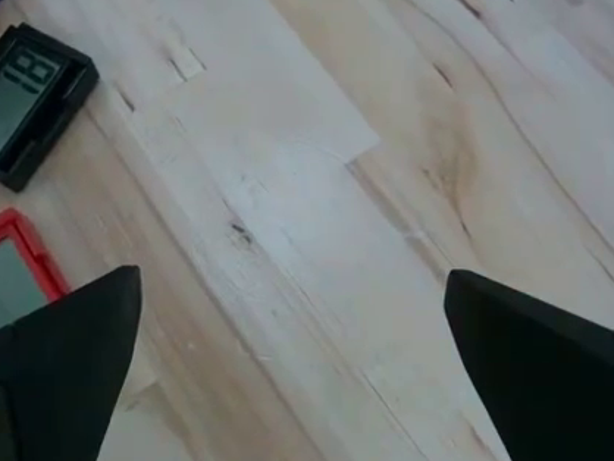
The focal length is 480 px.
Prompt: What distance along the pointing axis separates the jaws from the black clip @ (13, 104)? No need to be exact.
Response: 0.10 m

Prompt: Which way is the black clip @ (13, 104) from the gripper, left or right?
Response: left

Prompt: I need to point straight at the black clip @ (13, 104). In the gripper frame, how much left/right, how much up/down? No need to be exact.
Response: 0.11 m to the left, 0.03 m up

